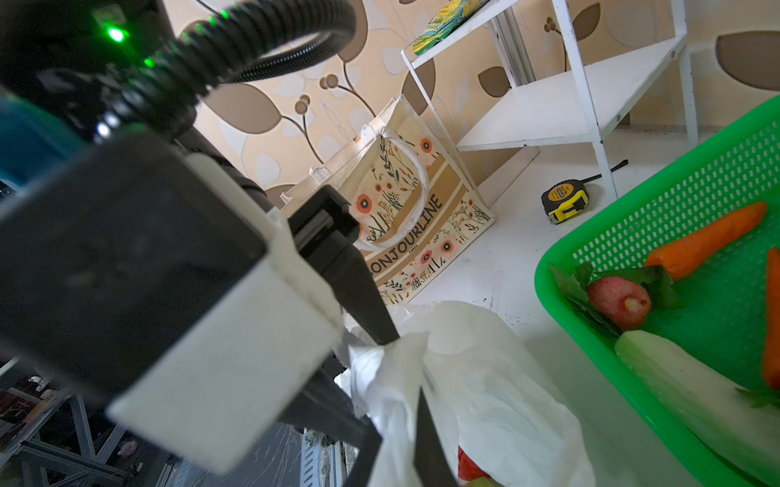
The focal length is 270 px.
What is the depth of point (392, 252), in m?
0.512
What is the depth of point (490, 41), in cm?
69.3
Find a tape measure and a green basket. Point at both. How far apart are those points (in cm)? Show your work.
Tape measure: at (564, 200), depth ≈ 46.7 cm
Green basket: at (672, 198), depth ≈ 31.4 cm
Difference in the image plane ≈ 3.7 cm
Depth difference = 46.7 − 31.4 = 15.3 cm
Distance = √(difference in the image plane² + depth difference²) = √(3.7² + 15.3²) = 15.7 cm
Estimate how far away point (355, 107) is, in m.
0.661
